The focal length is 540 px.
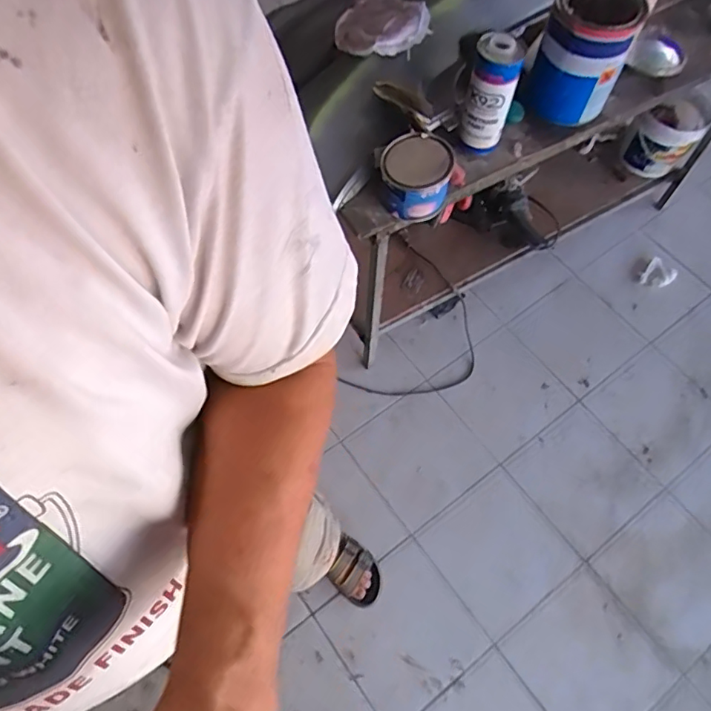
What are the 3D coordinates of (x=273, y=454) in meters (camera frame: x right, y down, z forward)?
(-0.050, 0.060, 0.329)

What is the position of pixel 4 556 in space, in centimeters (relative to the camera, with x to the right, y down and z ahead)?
(-14.8, 8.5, 22.8)

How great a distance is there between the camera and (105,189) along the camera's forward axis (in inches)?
6.91

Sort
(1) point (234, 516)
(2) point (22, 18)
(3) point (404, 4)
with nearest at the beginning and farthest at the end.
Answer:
(2) point (22, 18) < (1) point (234, 516) < (3) point (404, 4)

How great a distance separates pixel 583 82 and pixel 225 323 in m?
1.033

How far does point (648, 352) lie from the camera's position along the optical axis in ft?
5.130

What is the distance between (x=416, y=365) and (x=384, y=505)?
0.402m

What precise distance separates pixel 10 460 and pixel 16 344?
0.048 meters

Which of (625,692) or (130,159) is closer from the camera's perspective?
(130,159)

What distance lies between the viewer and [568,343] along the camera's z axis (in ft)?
5.095

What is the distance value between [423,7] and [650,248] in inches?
43.66

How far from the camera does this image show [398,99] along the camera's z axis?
39.29 inches

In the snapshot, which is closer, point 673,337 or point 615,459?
point 615,459

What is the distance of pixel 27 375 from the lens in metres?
0.179

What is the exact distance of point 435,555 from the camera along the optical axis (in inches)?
51.80

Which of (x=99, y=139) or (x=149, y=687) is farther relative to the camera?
(x=149, y=687)

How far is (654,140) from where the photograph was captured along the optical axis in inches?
61.35

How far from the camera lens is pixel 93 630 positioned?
30.2 cm

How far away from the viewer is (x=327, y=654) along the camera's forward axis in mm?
1219

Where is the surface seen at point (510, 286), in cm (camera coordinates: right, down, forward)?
(46.7, -20.9, 162.9)

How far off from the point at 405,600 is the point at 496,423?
512 millimetres

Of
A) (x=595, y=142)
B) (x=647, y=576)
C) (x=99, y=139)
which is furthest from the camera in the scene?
(x=595, y=142)

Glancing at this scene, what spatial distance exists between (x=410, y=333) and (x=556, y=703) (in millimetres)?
944
